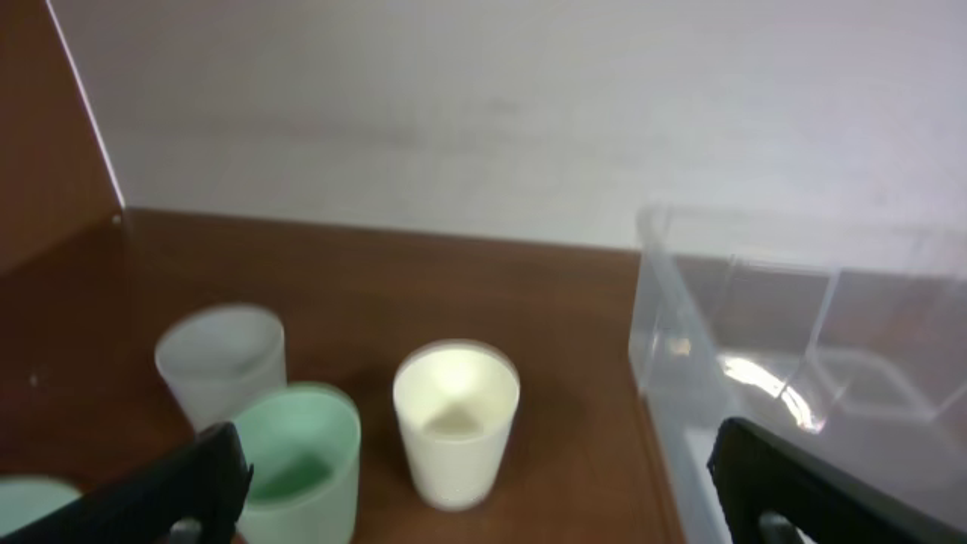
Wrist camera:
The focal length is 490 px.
[request] To swap the mint green cup near (299,431) and the white cup near (458,383), which way should someone at the camera slide the white cup near (458,383), right or left?
[reply] left
[request] Measuring horizontal pixel position from the image's left edge, is the mint green cup near (299,431) farther from that edge than the white cup near (458,383)?
[reply] no
